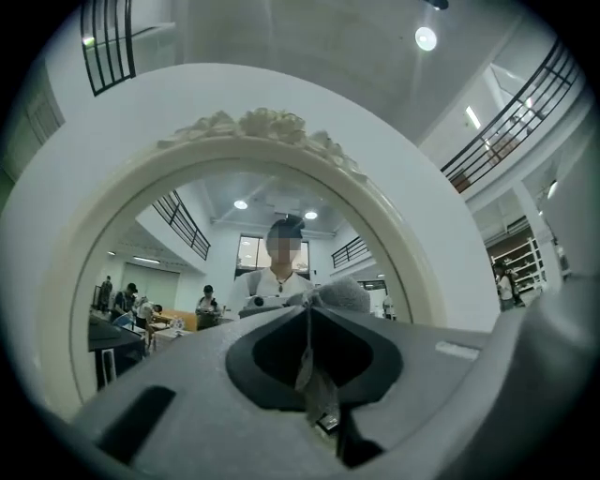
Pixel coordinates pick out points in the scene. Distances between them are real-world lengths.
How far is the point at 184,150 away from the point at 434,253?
41.1 centimetres

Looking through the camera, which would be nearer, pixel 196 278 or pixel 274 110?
pixel 274 110

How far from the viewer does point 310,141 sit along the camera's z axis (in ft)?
0.603

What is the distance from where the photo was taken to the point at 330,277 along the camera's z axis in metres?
6.449

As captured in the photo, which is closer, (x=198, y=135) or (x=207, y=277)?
(x=198, y=135)

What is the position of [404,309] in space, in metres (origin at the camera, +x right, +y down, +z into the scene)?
(0.144, 0.103, 0.167)

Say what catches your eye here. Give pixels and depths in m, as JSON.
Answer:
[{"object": "cloth", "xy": [342, 292], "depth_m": 0.114}]

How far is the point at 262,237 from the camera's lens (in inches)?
241.17

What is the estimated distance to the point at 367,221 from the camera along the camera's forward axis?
0.200 meters

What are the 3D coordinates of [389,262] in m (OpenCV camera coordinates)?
(0.125, 0.035, 0.190)

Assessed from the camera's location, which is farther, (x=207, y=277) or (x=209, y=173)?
(x=207, y=277)

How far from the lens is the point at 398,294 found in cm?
17.8

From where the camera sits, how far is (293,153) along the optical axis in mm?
187

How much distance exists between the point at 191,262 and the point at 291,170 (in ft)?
17.421

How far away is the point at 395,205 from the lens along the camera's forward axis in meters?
0.195

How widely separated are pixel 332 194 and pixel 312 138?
0.091 meters

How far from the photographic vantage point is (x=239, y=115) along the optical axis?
0.522 feet

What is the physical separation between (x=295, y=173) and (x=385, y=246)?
0.575 ft
